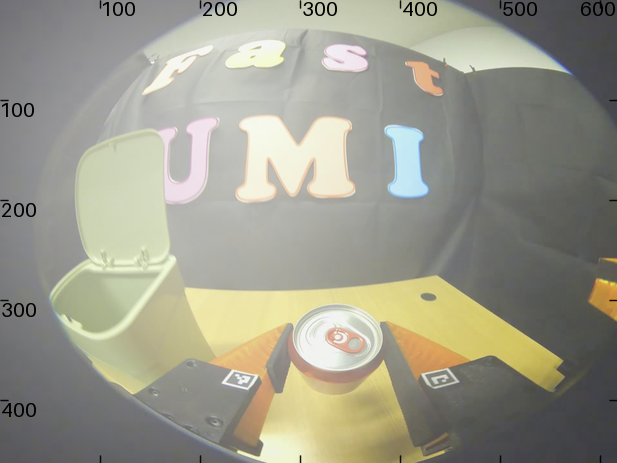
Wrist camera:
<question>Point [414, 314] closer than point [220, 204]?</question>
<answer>yes</answer>
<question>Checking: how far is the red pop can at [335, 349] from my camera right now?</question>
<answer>10.6 cm</answer>
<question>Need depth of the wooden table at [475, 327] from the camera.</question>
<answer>34.7 cm</answer>
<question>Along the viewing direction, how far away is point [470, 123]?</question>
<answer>54.7 cm</answer>
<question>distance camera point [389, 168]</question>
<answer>59.1 cm</answer>
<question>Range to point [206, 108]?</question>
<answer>48.9 cm</answer>
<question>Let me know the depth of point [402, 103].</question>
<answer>54.0 cm</answer>
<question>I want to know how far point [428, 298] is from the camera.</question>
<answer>53.9 cm</answer>
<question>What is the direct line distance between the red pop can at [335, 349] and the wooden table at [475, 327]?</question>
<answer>52.3 cm</answer>
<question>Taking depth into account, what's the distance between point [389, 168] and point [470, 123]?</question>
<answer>50.9 cm</answer>
